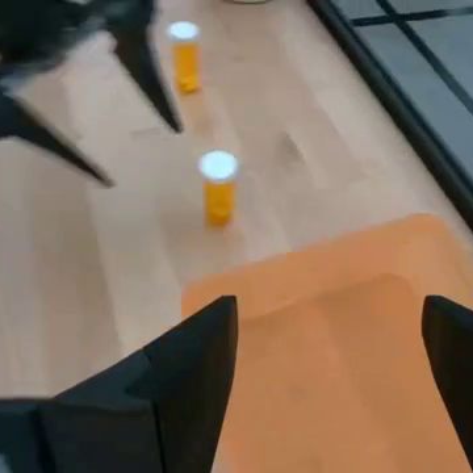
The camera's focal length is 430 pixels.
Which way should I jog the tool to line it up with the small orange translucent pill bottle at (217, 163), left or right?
Confirmed: left.
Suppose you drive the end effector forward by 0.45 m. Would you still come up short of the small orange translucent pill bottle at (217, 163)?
No.
